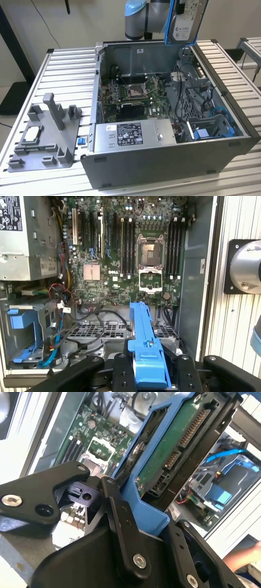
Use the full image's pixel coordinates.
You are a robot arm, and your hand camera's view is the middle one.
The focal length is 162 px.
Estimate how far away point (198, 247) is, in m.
0.364
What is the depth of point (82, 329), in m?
0.451
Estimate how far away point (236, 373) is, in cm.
9.6
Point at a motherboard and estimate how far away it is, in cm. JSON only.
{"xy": [122, 249], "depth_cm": 43.5}
